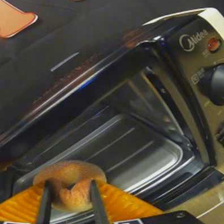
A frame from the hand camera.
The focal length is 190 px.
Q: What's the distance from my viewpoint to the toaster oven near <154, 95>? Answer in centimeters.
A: 14.9 centimeters
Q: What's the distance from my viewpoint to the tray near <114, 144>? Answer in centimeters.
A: 24.5 centimeters
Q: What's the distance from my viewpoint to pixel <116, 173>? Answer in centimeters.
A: 19.3 centimeters
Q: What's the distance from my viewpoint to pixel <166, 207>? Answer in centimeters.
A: 17.6 centimeters
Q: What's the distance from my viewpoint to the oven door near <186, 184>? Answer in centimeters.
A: 17.1 centimeters
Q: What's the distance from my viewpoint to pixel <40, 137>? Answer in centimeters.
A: 11.2 centimeters
